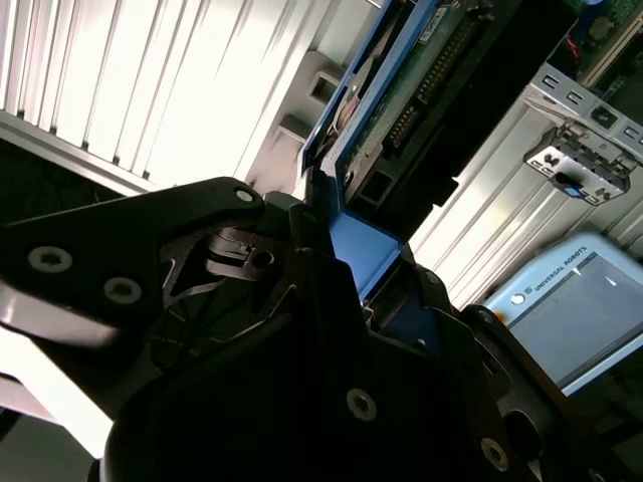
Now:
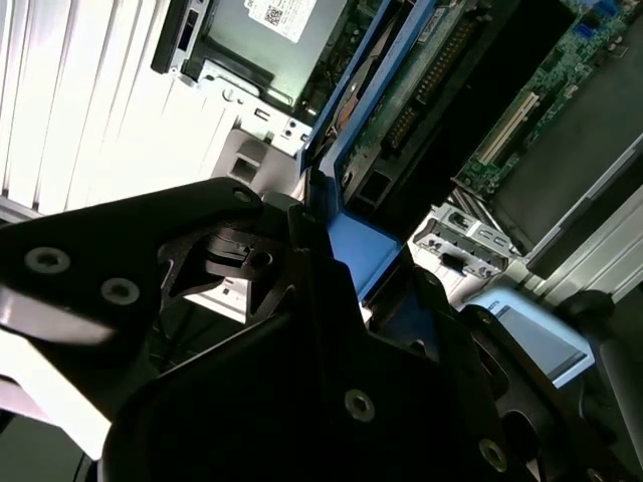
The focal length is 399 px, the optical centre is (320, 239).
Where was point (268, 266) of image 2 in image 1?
moved
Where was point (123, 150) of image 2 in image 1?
[185, 78]
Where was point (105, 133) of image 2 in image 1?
[168, 58]
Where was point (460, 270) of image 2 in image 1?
[578, 190]
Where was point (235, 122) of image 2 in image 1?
[311, 44]
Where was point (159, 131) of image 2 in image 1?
[227, 55]
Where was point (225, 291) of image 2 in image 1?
hidden
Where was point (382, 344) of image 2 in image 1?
on the gripper
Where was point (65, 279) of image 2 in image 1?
on the gripper
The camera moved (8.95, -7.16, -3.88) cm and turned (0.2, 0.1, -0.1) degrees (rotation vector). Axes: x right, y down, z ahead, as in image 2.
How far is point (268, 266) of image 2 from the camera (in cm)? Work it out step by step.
In image 1: it moved, so can't triangulate
Depth ≈ 11.4 cm
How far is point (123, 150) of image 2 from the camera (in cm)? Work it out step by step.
In image 1: (185, 78)
Lens distortion: small
Corrected for the turn = (185, 78) rotated by (-0.2, -0.1, 0.1) degrees = (185, 79)
Disparity in y = 79 - 150 = -71 px
Pixels from centre = 79 - 239 = -160 px
Depth = (focal length · move down - pixels from centre · move ahead) / disparity = (399 · (-7.16) - (-160) · (-3.88)) / (-71) = (-2856.84 - 620.8) / (-71) = -3477.64 / (-71) = 49.0 cm
